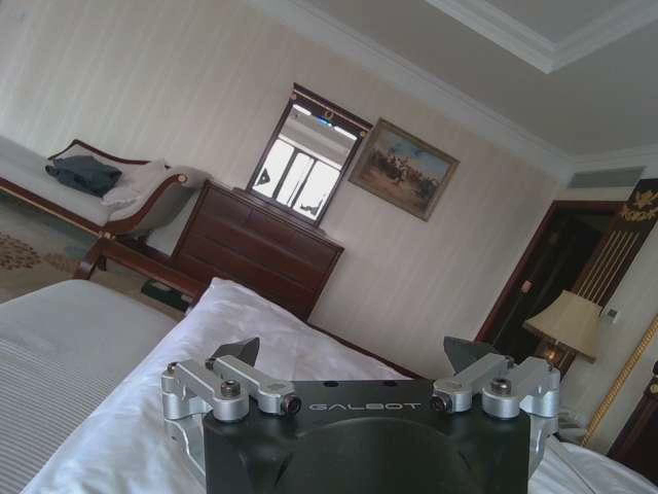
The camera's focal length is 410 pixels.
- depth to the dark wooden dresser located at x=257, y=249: 308.6 cm.
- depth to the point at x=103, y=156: 326.9 cm.
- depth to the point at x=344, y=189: 355.6 cm.
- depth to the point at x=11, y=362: 91.6 cm.
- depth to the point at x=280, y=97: 341.5 cm.
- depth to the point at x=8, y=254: 230.4 cm.
